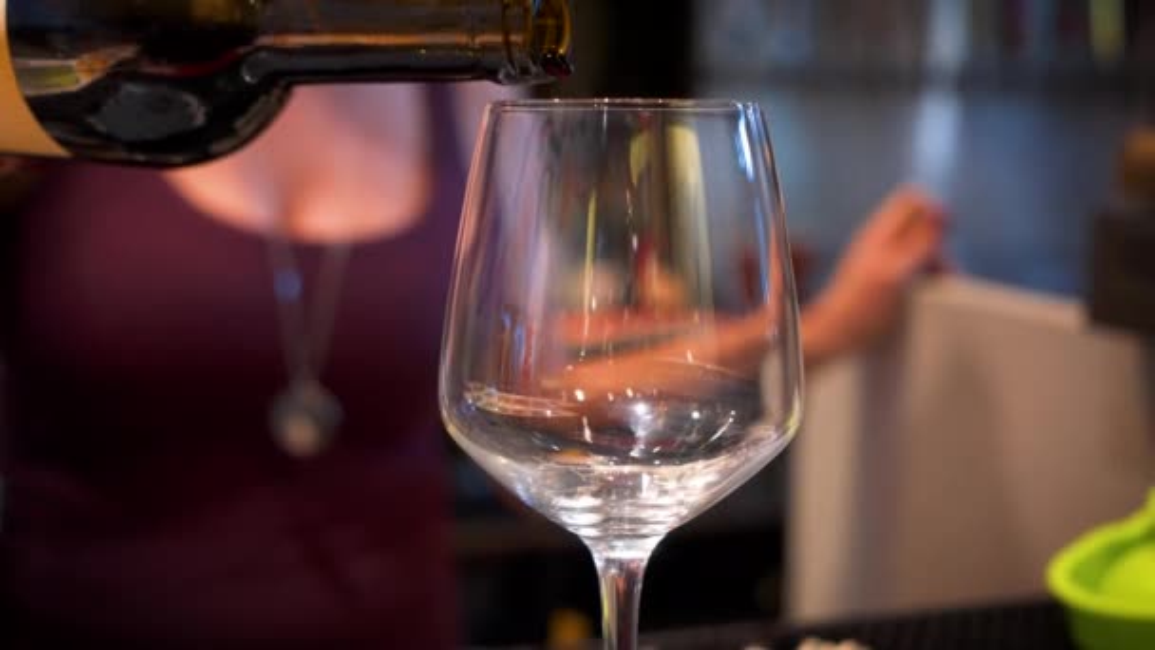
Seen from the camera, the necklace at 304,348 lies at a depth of 65.2 in.
